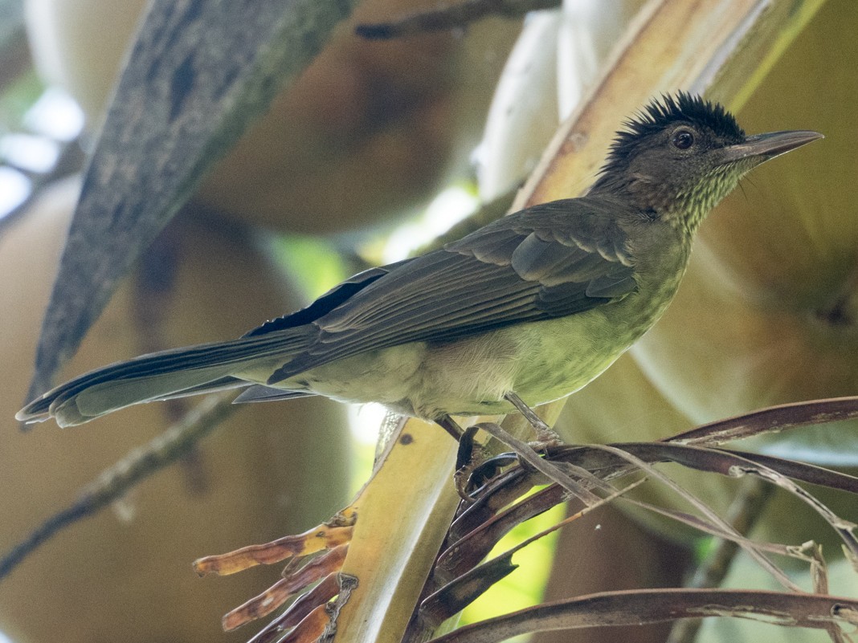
the bird length (millimetres): 230
the bird distance from viewpoint (millimetres): 413
